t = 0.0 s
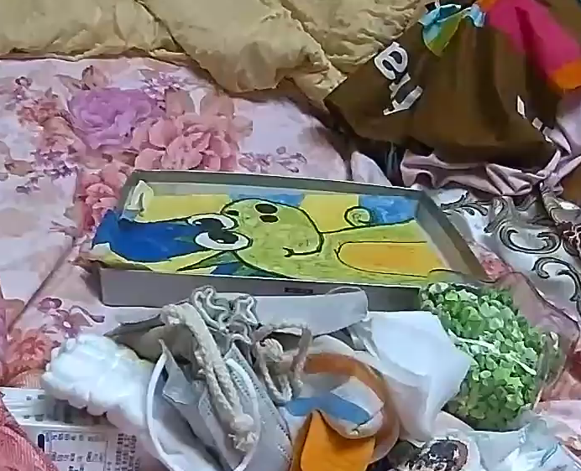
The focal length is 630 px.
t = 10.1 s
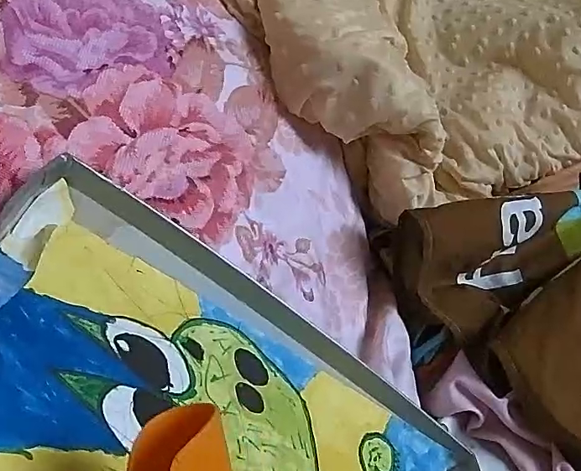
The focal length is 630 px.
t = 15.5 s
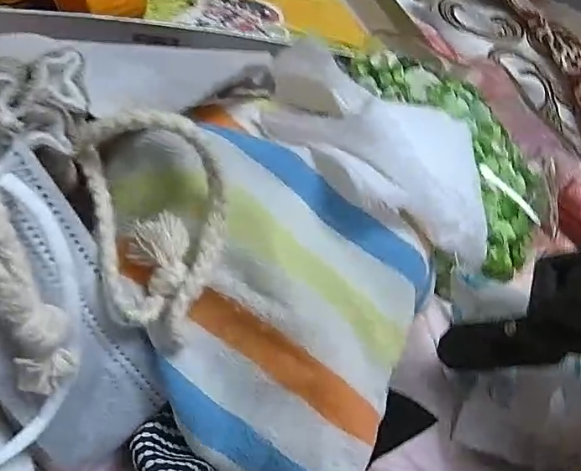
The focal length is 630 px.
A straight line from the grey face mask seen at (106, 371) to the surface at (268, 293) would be 4.4 centimeters long.
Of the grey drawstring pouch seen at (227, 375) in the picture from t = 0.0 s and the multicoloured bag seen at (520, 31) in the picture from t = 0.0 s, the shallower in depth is the grey drawstring pouch.
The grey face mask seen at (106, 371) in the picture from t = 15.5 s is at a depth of 13.9 centimeters.
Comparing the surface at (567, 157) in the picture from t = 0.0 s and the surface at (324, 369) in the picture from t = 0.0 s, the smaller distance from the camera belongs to the surface at (324, 369) in the picture from t = 0.0 s.
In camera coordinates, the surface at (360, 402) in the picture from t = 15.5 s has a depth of 15.7 centimeters.
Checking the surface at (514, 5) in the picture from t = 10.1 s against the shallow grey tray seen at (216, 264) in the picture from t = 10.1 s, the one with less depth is the shallow grey tray seen at (216, 264) in the picture from t = 10.1 s.
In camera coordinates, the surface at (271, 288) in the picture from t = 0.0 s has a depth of 51.5 centimeters.
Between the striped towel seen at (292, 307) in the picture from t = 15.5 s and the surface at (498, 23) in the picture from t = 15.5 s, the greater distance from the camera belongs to the surface at (498, 23) in the picture from t = 15.5 s.
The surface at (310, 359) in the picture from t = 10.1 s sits 38.5 centimeters from the camera.
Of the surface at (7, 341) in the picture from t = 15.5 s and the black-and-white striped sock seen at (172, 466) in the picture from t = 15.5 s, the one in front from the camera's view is the surface at (7, 341) in the picture from t = 15.5 s.
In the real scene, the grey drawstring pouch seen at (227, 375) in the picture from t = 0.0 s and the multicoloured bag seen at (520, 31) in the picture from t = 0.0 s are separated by 67.2 centimeters, point to point.
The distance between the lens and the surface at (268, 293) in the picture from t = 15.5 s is 15.4 centimeters.
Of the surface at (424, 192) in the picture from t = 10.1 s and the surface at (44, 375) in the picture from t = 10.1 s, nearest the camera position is the surface at (44, 375) in the picture from t = 10.1 s.
